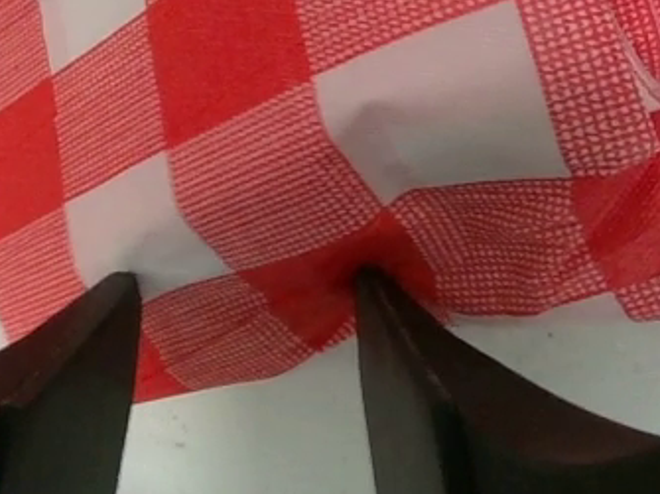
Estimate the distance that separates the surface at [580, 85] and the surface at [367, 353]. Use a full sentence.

The actual distance between the surface at [580, 85] and the surface at [367, 353] is close to 5.6 centimetres.

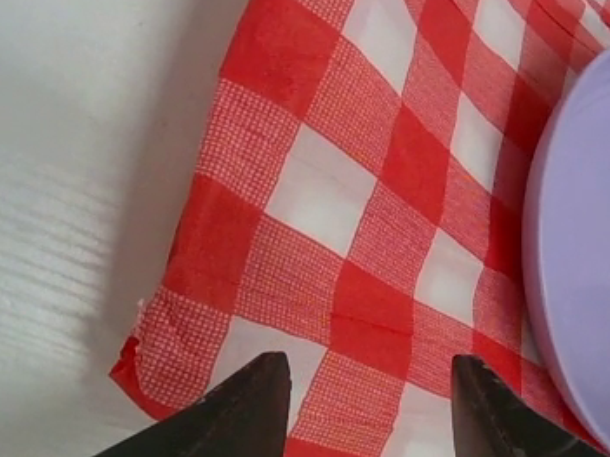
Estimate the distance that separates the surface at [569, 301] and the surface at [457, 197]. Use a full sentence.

The actual distance between the surface at [569, 301] and the surface at [457, 197] is close to 7.8 centimetres.

